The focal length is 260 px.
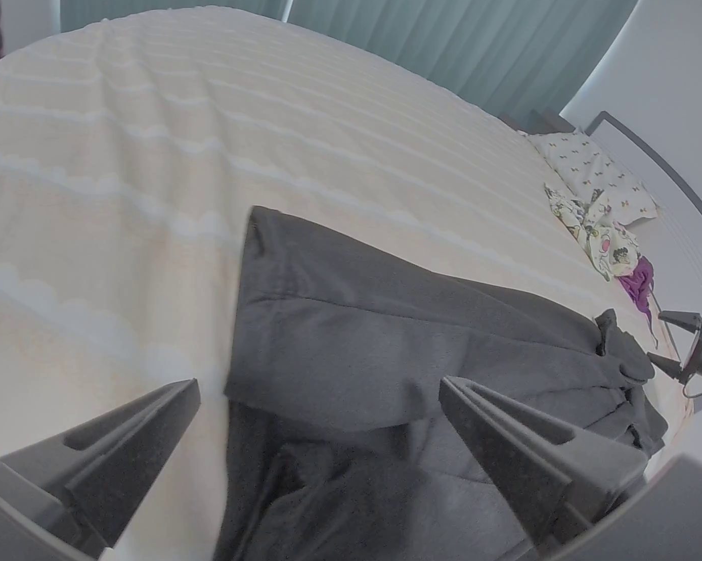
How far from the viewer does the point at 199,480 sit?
7.3cm

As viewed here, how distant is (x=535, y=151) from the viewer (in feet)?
3.53

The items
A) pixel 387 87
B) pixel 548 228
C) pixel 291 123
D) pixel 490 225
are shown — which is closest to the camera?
pixel 291 123

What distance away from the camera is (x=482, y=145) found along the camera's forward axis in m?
0.55

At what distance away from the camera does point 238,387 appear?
0.312 feet

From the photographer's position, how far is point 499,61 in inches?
43.52

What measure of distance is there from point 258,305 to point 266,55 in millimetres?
491

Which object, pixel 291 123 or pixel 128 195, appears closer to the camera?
pixel 128 195

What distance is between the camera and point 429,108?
21.51 inches

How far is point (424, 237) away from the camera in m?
0.22

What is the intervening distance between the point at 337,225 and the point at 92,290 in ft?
0.49

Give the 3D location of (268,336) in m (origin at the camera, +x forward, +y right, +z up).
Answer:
(0.112, -0.036, -0.026)

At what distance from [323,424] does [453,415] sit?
52 millimetres

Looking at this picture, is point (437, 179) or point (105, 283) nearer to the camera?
point (105, 283)

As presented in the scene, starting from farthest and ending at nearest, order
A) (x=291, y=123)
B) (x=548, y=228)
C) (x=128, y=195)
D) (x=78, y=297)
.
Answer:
(x=548, y=228) → (x=291, y=123) → (x=128, y=195) → (x=78, y=297)

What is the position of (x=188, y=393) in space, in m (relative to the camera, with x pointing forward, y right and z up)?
(0.079, -0.056, -0.042)

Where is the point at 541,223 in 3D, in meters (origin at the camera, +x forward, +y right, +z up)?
(0.417, 0.349, 0.094)

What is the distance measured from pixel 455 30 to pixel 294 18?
0.85m

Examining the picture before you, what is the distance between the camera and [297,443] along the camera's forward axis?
0.313 ft

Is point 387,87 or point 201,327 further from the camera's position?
point 387,87

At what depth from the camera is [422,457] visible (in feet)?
0.39

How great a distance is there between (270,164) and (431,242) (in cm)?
14.8

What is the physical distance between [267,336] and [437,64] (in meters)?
1.67
